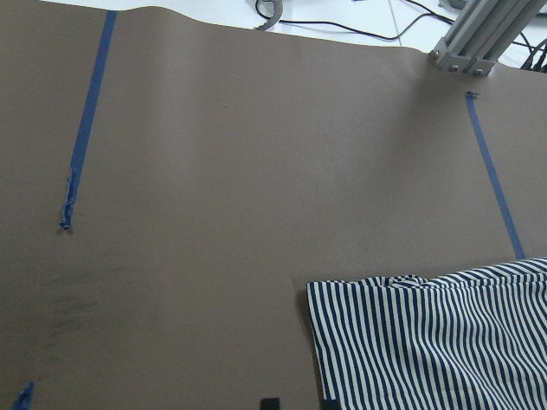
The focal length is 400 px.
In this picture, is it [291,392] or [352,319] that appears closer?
[291,392]

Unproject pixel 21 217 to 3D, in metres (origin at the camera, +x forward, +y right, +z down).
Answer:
(0.305, -0.191, 0.010)

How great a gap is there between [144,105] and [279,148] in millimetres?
132

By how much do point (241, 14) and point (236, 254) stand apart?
1.468ft

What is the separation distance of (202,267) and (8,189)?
6.44 inches

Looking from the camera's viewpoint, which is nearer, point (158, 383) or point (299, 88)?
point (158, 383)

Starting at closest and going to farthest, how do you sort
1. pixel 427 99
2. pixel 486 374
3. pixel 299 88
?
pixel 486 374
pixel 299 88
pixel 427 99

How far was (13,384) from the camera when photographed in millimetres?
254

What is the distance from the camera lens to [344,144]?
0.400 meters

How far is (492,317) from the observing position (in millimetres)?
340

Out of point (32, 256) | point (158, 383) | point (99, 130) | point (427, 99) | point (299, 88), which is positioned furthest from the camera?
point (427, 99)

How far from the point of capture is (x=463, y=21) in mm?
434

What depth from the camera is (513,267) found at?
0.365 meters

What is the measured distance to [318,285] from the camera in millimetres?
322

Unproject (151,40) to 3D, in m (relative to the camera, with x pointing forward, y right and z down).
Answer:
(0.414, -0.126, -0.170)

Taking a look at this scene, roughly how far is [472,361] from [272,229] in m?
0.191

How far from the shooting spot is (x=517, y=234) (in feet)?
1.278

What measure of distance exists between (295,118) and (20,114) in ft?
0.812

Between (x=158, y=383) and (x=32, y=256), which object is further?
(x=32, y=256)

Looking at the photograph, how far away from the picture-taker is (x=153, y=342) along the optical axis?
0.282m

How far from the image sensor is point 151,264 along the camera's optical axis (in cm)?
30.7

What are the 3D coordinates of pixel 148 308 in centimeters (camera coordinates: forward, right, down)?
(29.2, -9.1, 7.5)

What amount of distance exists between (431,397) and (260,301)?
14.5 centimetres
